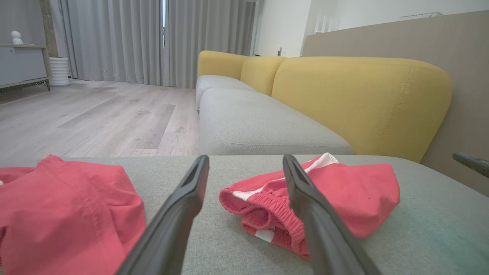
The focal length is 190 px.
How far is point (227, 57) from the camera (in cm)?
254.0
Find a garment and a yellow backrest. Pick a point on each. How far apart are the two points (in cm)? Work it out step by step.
Garment: at (359, 188), depth ≈ 26.6 cm
Yellow backrest: at (377, 98), depth ≈ 68.9 cm
Offset in the image plane ≈ 41.0 cm
Depth offset = 68.9 - 26.6 = 42.3 cm
Distance = √(offset in the image plane² + depth offset²) = √(41.0² + 42.3²) = 58.9 cm
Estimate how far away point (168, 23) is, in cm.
290.5
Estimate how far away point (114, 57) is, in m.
2.902
